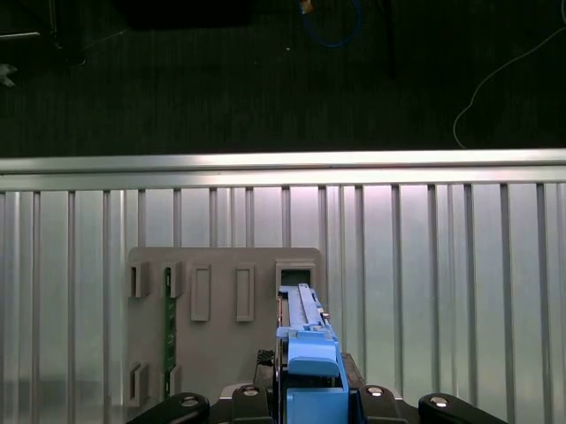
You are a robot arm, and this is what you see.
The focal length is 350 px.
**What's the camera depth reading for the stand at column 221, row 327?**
Depth: 37.0 cm.

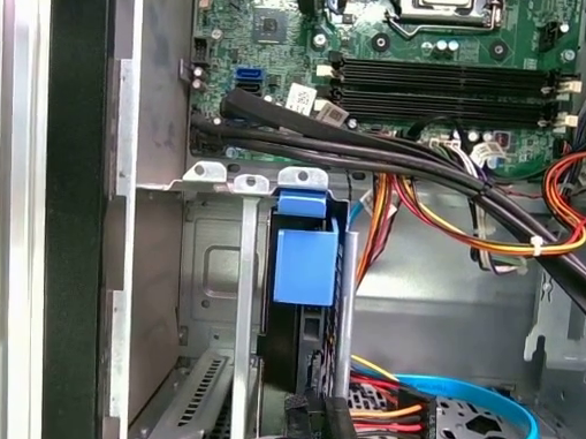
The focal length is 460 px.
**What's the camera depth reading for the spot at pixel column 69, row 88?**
Depth: 14.3 cm.

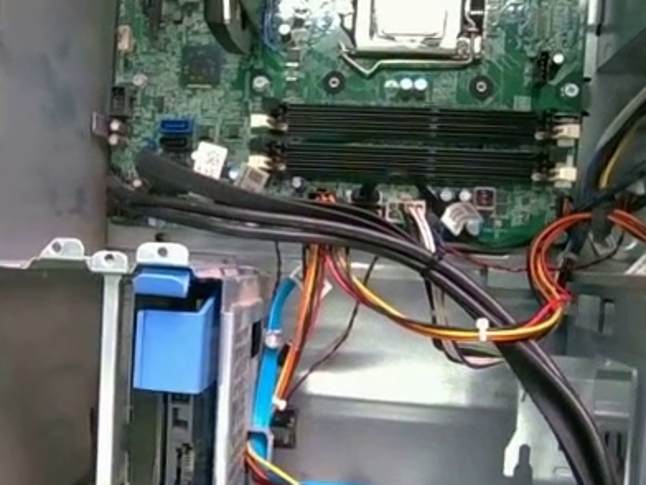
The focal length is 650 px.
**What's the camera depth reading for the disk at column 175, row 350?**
Depth: 20.8 cm.

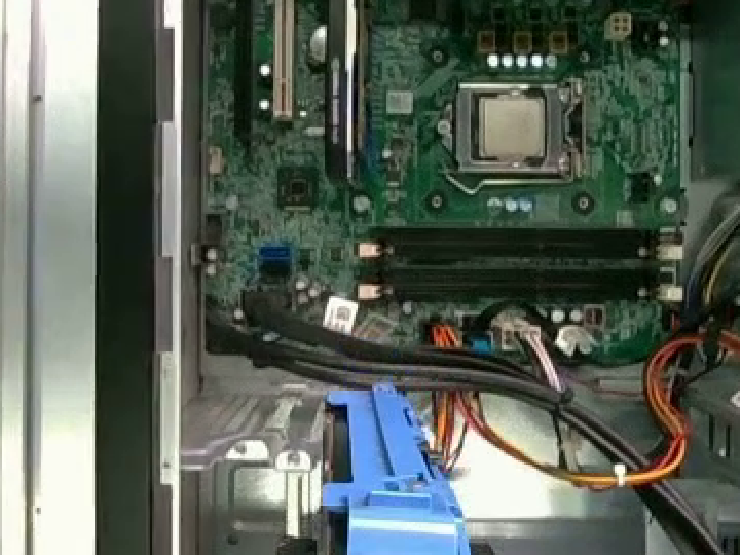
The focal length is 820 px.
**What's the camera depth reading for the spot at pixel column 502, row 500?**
Depth: 43.8 cm.

